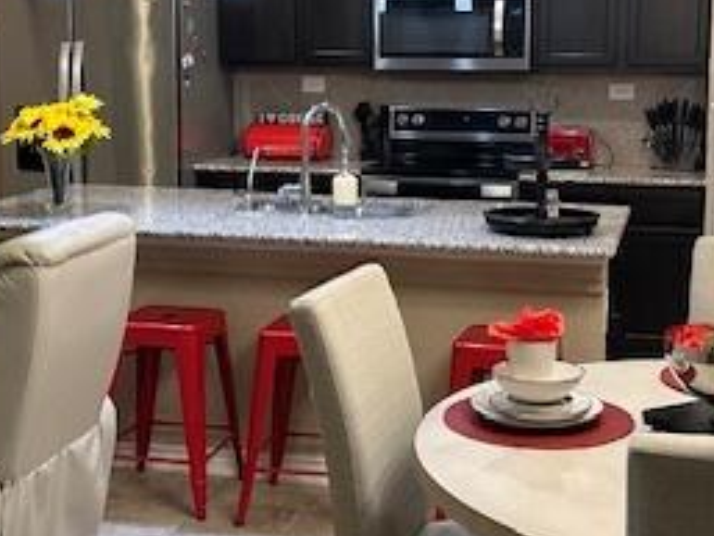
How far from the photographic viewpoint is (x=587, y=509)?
5.83ft

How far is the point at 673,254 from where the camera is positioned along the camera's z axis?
5040 millimetres

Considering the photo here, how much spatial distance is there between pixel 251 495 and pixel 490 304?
0.93 metres

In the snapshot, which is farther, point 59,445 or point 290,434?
point 290,434

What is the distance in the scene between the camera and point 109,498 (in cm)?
378

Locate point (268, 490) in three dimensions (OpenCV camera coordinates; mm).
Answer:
(-277, 697, 3805)

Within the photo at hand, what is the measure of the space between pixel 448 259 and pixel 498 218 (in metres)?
0.20

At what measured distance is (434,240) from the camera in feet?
11.2

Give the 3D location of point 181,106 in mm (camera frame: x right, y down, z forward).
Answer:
(-787, -731, 5337)

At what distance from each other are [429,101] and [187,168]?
1239 mm

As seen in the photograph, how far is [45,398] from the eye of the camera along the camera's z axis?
272 cm

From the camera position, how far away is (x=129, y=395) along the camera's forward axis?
420 centimetres

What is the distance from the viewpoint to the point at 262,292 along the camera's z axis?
3869 millimetres

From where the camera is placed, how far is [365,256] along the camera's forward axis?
3.70 m

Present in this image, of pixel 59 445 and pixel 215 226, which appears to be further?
pixel 215 226

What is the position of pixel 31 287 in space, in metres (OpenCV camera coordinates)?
(-0.68, 0.04, 2.53)

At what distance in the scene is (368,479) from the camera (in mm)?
2116

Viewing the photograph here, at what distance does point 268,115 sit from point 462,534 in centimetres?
402

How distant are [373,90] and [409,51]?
1.53 ft

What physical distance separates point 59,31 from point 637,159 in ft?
8.91
